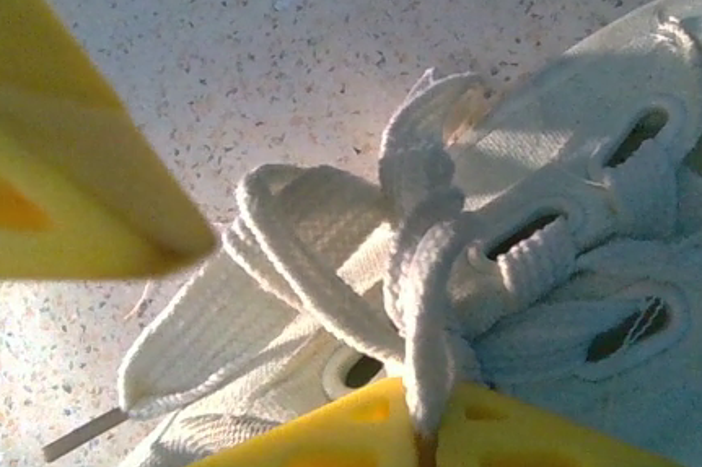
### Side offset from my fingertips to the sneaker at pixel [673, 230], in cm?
I need to move sideways to line up with the sneaker at pixel [673, 230], and the move is 4.5 cm right.

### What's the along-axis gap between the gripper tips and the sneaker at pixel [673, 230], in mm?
Only counting the approach direction, the sneaker at pixel [673, 230] is forward of the fingertip plane by 32 mm.

